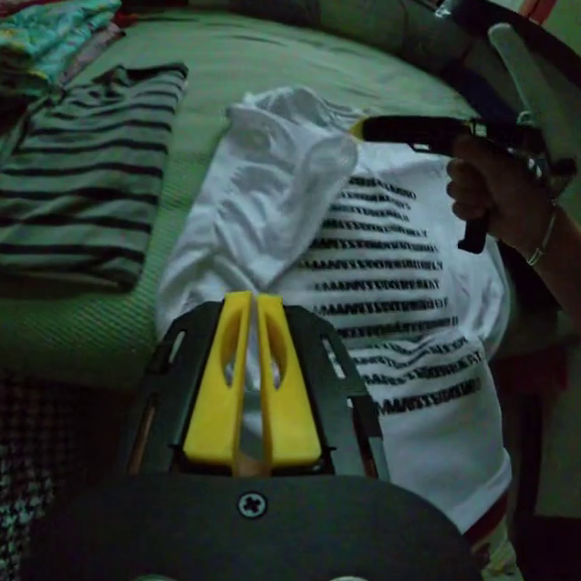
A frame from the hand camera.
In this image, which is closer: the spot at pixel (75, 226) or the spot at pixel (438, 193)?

The spot at pixel (75, 226)

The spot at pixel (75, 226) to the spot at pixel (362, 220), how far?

12.3 in

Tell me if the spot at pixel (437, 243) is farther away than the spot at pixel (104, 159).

Yep

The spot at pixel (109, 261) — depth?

7.4 in

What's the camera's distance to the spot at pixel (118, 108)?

8.9 in

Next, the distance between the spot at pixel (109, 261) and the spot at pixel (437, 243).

15.5 in

